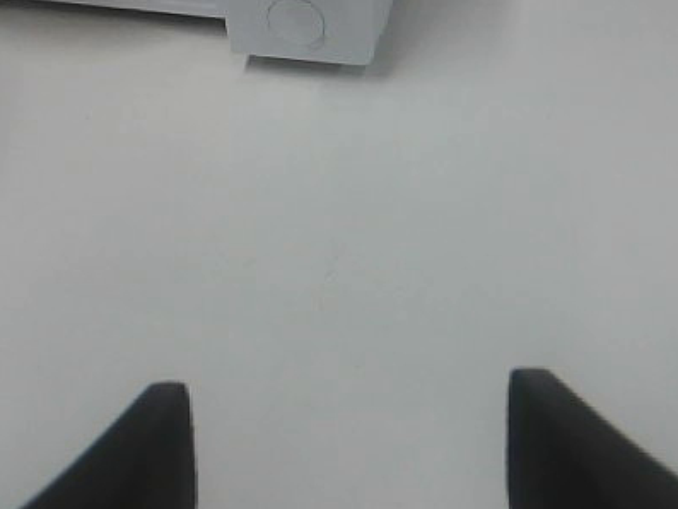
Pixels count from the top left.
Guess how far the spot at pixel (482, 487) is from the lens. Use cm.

37.0

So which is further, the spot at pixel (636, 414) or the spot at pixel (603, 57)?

spot at pixel (603, 57)

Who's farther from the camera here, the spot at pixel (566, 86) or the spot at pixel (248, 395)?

spot at pixel (566, 86)

